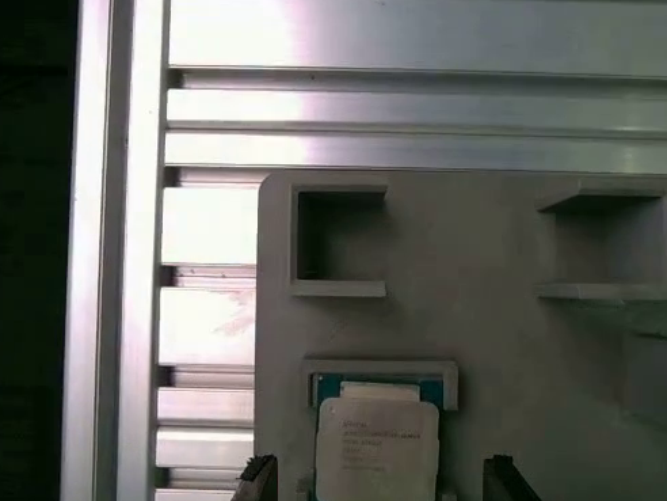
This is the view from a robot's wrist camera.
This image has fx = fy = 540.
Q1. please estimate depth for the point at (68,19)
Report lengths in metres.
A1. About 1.081 m.

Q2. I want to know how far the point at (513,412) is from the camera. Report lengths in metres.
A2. About 0.202 m.

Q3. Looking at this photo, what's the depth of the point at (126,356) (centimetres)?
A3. About 21.5 cm.

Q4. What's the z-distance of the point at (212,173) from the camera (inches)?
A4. About 8.7 in.

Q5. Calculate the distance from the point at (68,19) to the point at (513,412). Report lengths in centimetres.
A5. About 118.1 cm.

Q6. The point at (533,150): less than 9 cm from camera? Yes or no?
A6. No.

